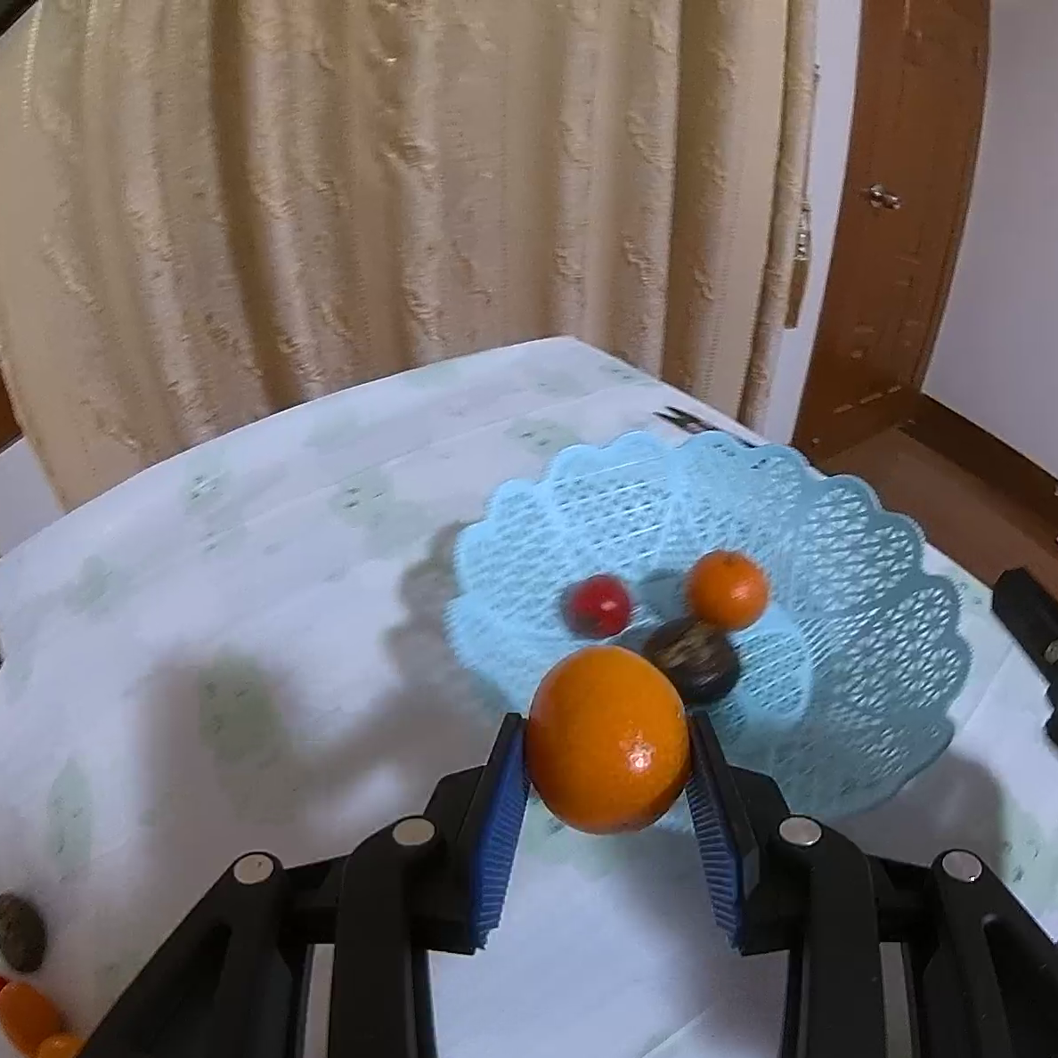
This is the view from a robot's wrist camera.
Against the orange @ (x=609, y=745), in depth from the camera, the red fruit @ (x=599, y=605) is farther.
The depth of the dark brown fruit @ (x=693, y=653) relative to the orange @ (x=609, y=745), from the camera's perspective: farther.
